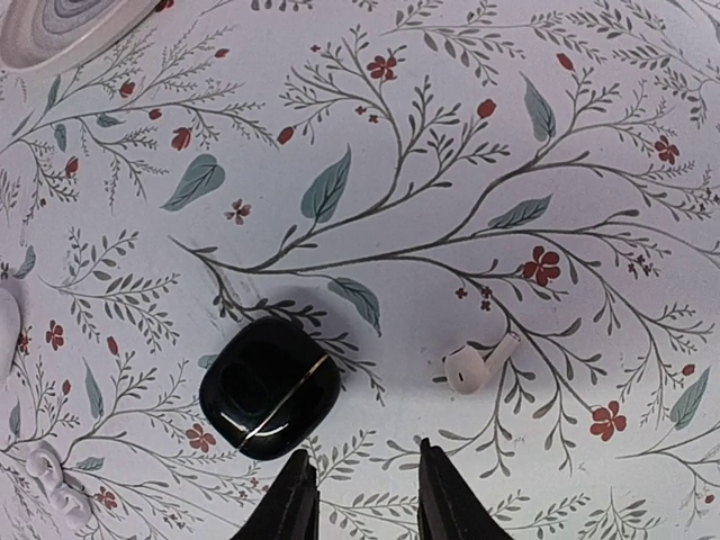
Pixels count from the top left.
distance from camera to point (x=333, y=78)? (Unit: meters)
0.152 meters
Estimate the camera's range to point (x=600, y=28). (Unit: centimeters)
14.0 centimeters
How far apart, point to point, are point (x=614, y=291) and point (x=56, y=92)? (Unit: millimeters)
324 millimeters
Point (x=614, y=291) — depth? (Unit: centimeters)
13.5 centimeters
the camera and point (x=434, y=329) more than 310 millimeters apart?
No
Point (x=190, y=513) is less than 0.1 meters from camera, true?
No
